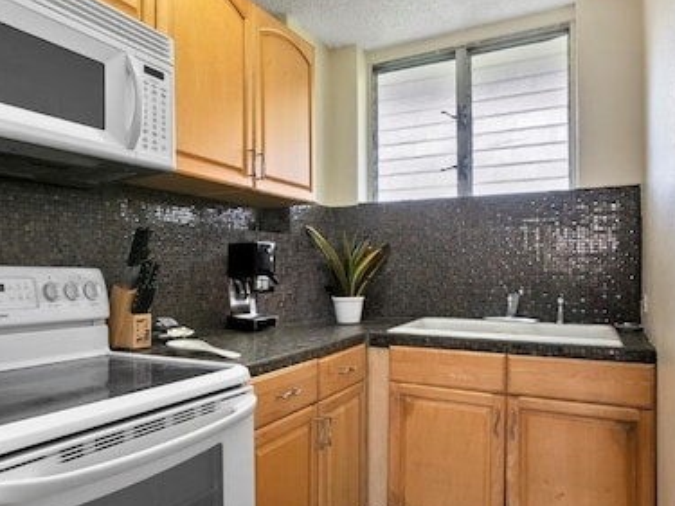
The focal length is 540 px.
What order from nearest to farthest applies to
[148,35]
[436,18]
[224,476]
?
[224,476] < [148,35] < [436,18]

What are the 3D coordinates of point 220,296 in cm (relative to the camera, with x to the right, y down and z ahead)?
(-51, 19, 225)

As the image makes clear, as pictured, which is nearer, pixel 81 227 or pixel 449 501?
pixel 81 227

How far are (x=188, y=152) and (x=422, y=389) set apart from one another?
130cm

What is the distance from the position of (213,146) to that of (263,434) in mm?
954

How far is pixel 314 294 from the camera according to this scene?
2.84 m

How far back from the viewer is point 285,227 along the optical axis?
2648mm

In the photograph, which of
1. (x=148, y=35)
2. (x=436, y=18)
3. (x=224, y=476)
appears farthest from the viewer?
(x=436, y=18)

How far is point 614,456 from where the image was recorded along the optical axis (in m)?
1.93

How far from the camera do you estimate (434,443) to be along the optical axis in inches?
85.4

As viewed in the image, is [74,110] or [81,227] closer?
[74,110]

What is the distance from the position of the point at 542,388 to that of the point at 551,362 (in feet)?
0.32

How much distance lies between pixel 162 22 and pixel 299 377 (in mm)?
1187

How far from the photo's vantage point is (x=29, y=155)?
1.28 m

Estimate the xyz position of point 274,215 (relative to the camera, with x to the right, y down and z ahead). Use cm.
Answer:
(-32, -19, 261)

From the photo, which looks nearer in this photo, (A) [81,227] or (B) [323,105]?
(A) [81,227]

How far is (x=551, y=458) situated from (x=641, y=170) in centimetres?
132

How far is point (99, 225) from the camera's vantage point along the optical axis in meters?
1.72

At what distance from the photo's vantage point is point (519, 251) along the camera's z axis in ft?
8.91

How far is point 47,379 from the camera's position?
3.95ft

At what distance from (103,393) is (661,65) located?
1.73m

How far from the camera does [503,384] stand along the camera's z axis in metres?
2.08

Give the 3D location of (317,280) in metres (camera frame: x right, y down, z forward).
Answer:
(-0.12, 0.15, 2.88)
